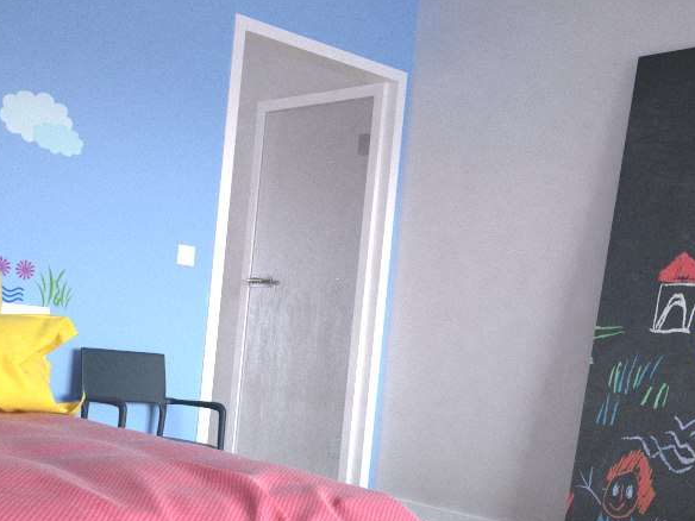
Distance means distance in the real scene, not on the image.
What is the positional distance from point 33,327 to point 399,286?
7.36ft

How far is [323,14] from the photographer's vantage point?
16.1 feet

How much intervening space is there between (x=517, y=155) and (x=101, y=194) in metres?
1.81

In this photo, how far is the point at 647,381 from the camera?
12.8 feet

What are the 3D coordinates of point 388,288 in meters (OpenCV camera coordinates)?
(0.20, 0.14, 5.17)

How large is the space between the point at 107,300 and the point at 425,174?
5.70 feet

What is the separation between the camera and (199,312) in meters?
4.43

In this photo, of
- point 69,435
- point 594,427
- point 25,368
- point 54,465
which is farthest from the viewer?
point 594,427

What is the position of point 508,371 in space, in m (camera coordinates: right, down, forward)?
(0.70, 0.48, 4.58)

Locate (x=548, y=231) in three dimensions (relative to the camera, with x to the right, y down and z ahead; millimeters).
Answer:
(847, -118, 4533)

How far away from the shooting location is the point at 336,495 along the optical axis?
2227 millimetres

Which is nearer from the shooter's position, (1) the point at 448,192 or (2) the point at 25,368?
(2) the point at 25,368

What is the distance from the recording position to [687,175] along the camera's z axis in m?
4.00

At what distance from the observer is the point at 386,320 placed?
5164 millimetres

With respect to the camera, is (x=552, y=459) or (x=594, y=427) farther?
(x=552, y=459)

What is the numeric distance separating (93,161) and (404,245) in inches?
65.8

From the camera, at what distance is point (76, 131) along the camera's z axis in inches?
160

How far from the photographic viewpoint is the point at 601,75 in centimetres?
445

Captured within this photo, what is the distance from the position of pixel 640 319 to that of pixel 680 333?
0.17 meters

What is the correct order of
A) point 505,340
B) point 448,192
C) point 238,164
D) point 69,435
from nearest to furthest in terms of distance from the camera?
point 69,435 < point 505,340 < point 448,192 < point 238,164

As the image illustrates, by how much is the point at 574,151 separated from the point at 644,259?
66 cm

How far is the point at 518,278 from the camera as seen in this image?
462cm

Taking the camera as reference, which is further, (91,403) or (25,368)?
(91,403)
